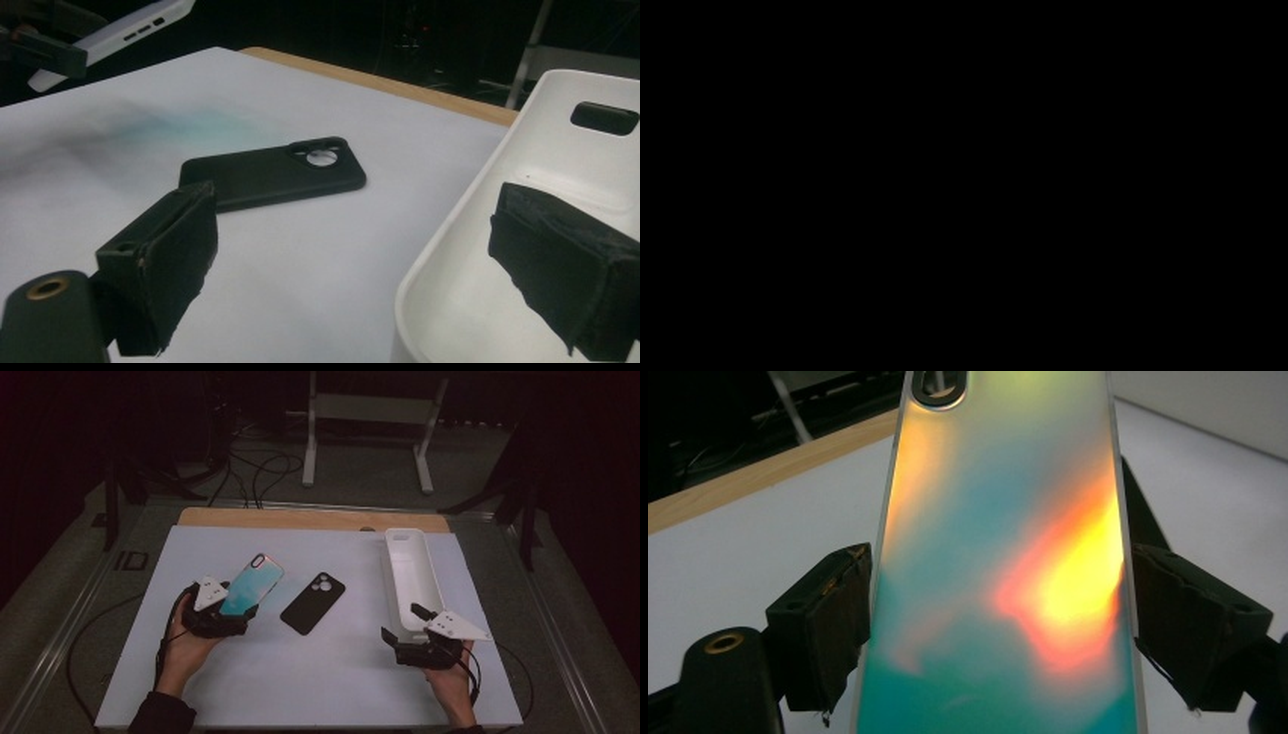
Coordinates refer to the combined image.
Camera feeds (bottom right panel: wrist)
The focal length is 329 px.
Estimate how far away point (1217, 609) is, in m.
0.061
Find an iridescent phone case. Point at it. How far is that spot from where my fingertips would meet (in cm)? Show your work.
Where the fingertips would meet: at (996, 575), depth ≈ 11.4 cm
Iridescent phone case: at (1003, 576), depth ≈ 8.5 cm
Ahead = object depth - fingertip depth = 8.5 - 11.4 = -2.9 cm
Right of the fingertips ≈ 0.0 cm
Down from the fingertips ≈ -0.2 cm
Distance = √(ahead² + right² + down²) = √((-2.9)² + 0.0² + (-0.2)²) = 2.9 cm
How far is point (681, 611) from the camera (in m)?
0.230
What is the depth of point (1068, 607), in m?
0.083
